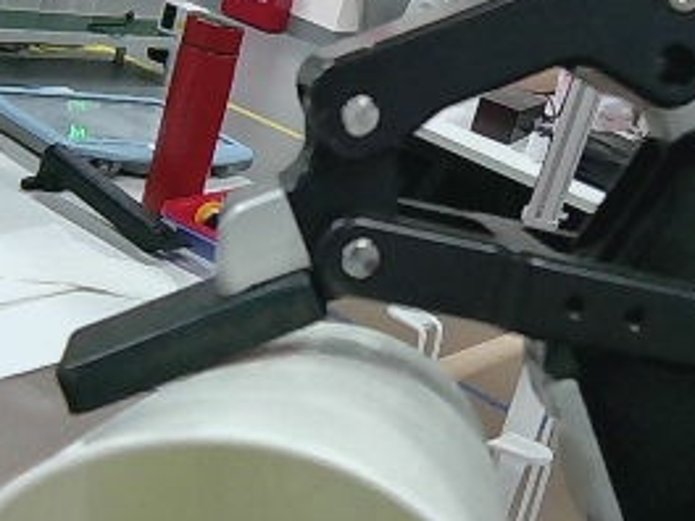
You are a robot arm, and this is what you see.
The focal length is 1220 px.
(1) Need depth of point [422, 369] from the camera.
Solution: The depth of point [422, 369] is 20.6 cm.
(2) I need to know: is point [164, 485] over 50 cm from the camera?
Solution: no
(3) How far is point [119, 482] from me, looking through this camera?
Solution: Looking through the camera, point [119, 482] is about 19.5 cm away.
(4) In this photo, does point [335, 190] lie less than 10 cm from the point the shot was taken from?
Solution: no
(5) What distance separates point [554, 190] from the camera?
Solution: The camera is separated from point [554, 190] by 136.5 cm.
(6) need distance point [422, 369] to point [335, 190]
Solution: Going straight from point [422, 369] to point [335, 190] covers 4.7 cm.
